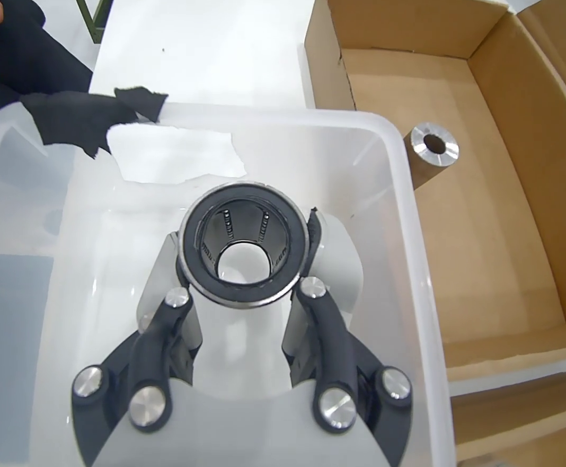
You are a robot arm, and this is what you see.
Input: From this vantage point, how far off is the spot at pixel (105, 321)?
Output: Estimated at 6.4 in.
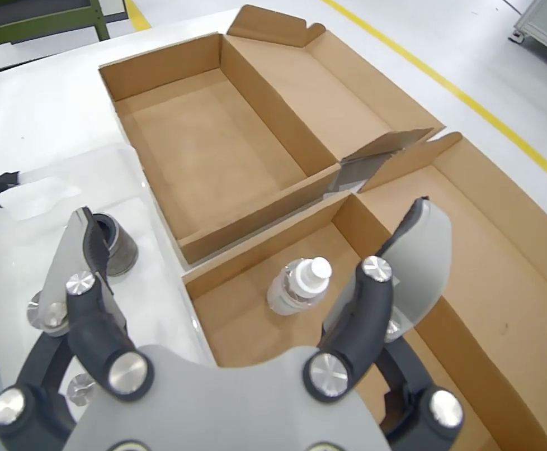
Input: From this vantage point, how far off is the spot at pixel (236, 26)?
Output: Estimated at 15.8 in.
